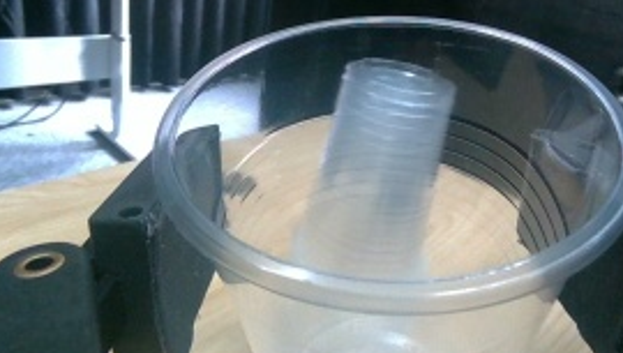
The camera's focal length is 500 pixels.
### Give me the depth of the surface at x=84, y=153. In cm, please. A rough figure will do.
173 cm

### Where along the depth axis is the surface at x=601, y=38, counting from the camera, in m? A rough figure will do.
1.11 m

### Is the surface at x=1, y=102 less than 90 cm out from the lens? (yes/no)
no

